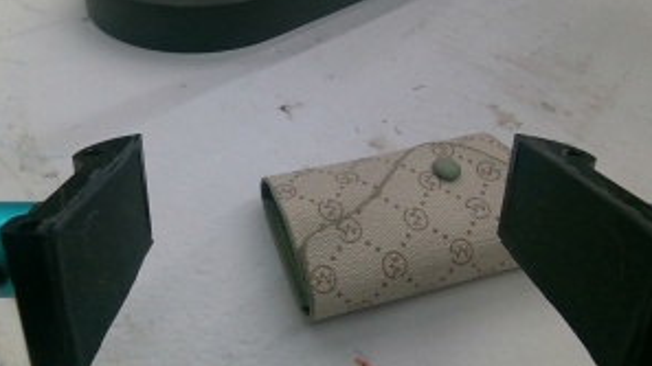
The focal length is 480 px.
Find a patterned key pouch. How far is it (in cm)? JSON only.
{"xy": [385, 218], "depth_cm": 16.2}
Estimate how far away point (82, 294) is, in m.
0.074
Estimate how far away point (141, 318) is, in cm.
16.3
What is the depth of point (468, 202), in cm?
16.9
